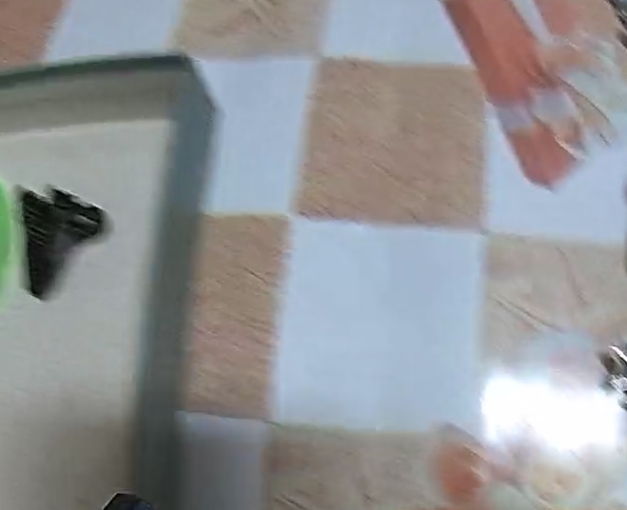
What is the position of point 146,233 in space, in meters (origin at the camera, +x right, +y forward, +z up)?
(-0.058, 0.198, 0.008)

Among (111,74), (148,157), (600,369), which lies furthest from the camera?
(148,157)

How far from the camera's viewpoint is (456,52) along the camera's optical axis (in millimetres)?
209

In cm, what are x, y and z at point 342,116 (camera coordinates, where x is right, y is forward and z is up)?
(0.9, 20.5, 4.9)

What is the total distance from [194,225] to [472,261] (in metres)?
0.092

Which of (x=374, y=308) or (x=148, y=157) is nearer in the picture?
(x=374, y=308)

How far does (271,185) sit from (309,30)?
0.068m

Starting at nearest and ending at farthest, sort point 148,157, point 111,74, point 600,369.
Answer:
point 600,369 → point 111,74 → point 148,157

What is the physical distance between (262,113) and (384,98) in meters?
0.044

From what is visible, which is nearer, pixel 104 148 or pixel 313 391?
pixel 313 391

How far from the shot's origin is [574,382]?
6.51 inches

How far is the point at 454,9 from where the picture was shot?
0.216 meters

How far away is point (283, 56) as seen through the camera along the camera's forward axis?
217mm

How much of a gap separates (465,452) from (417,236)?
0.070 meters

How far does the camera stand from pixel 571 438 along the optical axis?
160 millimetres

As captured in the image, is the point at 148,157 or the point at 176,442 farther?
the point at 148,157

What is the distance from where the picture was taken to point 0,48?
24.1 cm

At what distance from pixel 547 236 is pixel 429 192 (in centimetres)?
4.2

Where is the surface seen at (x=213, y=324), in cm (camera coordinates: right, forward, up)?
(-3.2, 18.6, -2.2)

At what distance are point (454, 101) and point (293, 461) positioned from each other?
0.135 metres

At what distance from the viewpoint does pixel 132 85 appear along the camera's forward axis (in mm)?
191

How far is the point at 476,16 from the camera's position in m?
0.214

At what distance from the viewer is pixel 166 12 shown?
232mm
